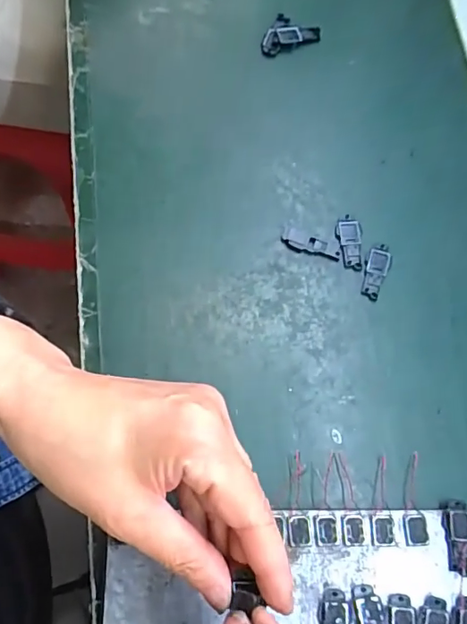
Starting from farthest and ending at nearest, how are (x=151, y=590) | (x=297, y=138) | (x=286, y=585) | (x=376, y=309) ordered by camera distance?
(x=297, y=138) → (x=376, y=309) → (x=151, y=590) → (x=286, y=585)

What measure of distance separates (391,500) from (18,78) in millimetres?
603

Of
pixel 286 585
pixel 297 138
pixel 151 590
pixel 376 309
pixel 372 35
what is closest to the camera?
pixel 286 585

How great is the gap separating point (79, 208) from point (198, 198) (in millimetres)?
82

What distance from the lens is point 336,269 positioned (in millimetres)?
352

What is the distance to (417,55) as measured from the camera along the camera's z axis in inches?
17.01

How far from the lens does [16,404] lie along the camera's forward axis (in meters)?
0.203

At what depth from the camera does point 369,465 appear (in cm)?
30.0

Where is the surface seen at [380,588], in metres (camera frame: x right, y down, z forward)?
(0.080, 0.150, 0.266)

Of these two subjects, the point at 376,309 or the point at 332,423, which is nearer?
the point at 332,423

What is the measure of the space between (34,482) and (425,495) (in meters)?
0.298

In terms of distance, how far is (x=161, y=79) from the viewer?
40.8cm

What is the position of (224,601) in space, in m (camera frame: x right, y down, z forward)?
(-0.004, 0.122, 0.203)

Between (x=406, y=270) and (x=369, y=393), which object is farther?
(x=406, y=270)

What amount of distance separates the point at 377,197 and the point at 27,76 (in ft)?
1.494

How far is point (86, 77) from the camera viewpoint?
1.318ft

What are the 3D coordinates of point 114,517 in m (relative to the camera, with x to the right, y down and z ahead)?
(-0.047, 0.081, 0.192)

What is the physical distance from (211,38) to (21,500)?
389 mm

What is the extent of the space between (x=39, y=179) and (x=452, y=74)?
0.994m

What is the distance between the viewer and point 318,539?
0.898ft

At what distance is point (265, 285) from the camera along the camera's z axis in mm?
341

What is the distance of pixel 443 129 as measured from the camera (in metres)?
0.410

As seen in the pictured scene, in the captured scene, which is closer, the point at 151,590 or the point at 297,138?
the point at 151,590
